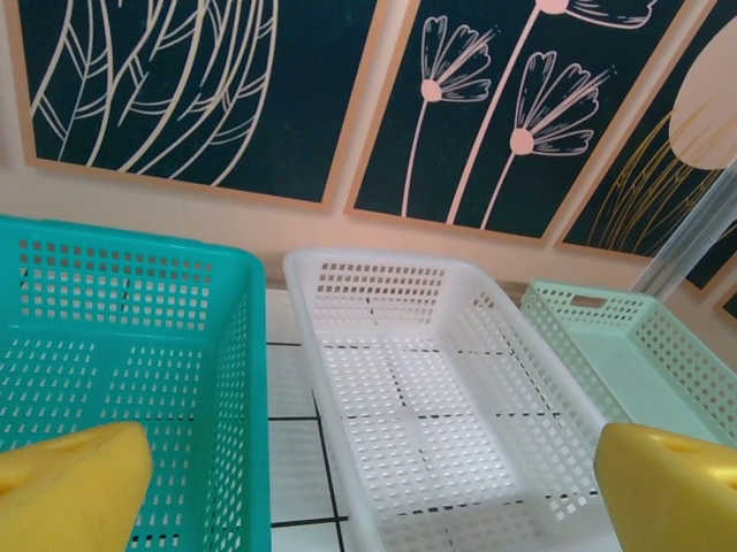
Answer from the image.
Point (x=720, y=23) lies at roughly 55 centimetres from the camera.
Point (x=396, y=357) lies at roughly 55 centimetres from the camera.
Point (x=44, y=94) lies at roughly 44 centimetres from the camera.
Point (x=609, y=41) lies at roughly 53 centimetres from the camera.
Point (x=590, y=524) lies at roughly 39 centimetres from the camera.
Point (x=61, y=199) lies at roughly 50 centimetres from the camera.
